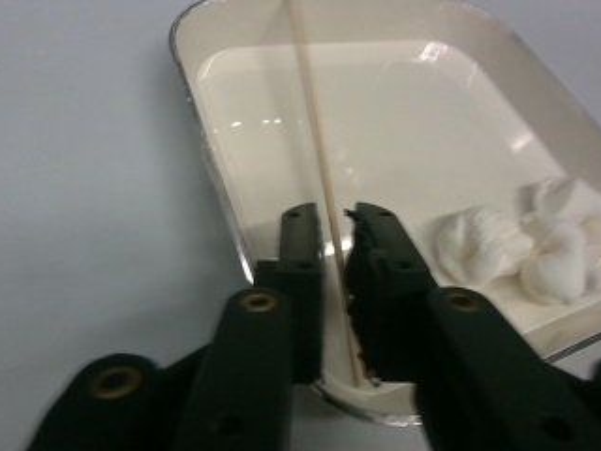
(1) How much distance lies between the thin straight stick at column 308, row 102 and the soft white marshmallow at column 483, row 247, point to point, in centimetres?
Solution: I'd say 8 cm.
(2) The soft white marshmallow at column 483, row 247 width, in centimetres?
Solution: Somewhere near 3 cm.
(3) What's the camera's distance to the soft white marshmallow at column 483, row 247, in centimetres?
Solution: It's about 13 cm away.
